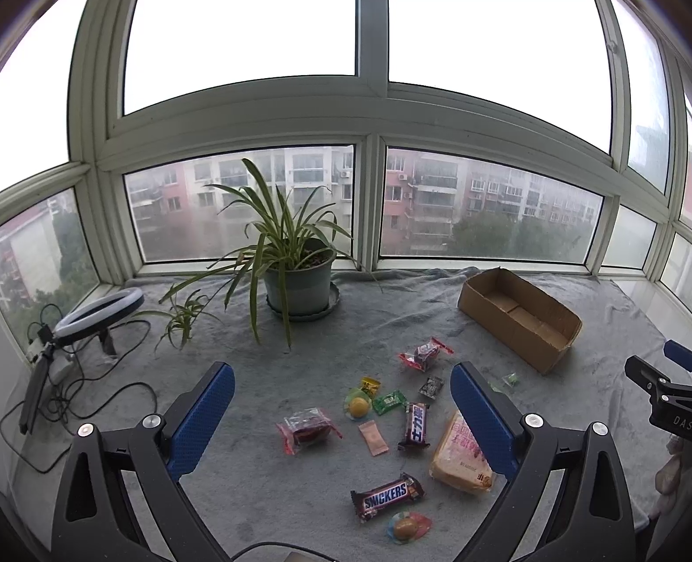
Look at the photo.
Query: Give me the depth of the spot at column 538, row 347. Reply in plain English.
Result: From the viewpoint of this photo, the spot at column 538, row 347 is 369mm away.
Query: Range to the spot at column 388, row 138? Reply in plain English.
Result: In camera coordinates, the spot at column 388, row 138 has a depth of 497mm.
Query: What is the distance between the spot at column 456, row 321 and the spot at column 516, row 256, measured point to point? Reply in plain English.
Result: The real-world distance between the spot at column 456, row 321 and the spot at column 516, row 256 is approximately 391mm.
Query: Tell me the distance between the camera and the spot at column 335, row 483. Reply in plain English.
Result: The spot at column 335, row 483 has a depth from the camera of 246mm.
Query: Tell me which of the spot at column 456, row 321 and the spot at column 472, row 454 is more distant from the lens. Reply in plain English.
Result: From the camera's viewpoint, the farther of the spot at column 456, row 321 and the spot at column 472, row 454 is the spot at column 456, row 321.
